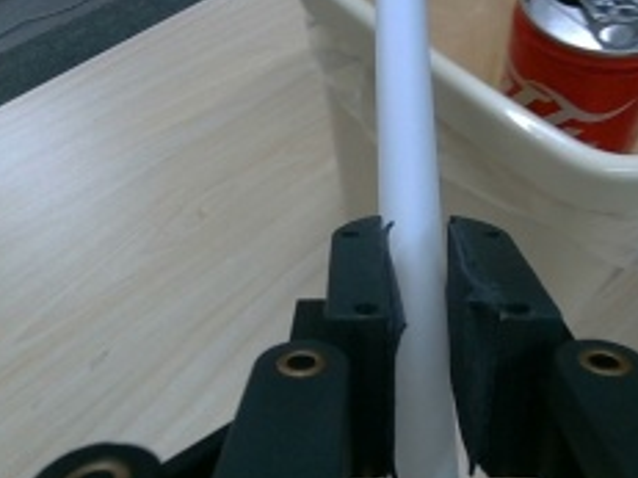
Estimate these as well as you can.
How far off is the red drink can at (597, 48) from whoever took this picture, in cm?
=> 17.8 centimetres
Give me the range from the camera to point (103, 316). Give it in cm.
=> 31.2 centimetres
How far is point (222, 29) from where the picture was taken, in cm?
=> 43.7 centimetres
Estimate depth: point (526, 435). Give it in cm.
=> 7.8 centimetres
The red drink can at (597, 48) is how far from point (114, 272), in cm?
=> 25.6 centimetres
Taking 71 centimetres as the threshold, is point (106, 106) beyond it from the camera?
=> No
